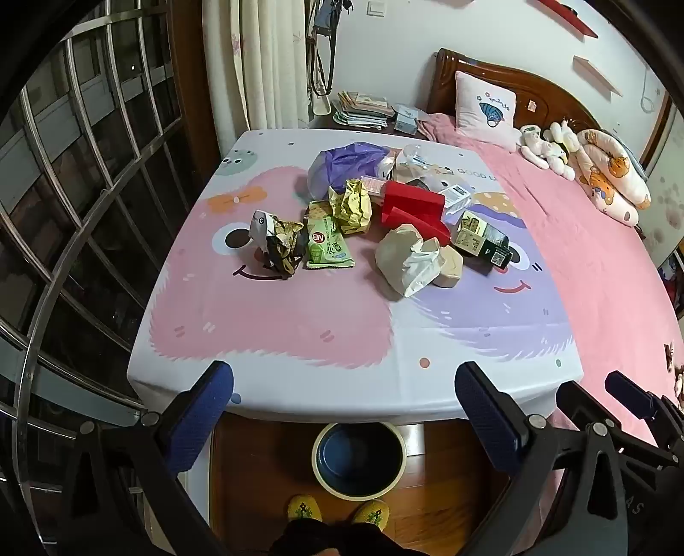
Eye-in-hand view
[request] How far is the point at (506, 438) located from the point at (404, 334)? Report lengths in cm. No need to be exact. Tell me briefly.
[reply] ~24 cm
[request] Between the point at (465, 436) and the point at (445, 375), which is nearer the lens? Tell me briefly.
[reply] Should be the point at (445, 375).
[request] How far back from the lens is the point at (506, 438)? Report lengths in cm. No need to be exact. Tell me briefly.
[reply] The point at (506, 438) sits about 6 cm away.
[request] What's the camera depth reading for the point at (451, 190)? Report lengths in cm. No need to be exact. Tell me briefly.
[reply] 42 cm, roughly.
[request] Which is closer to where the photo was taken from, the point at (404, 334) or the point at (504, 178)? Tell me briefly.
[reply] The point at (404, 334) is the nearer one.
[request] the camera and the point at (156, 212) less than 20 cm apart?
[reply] No
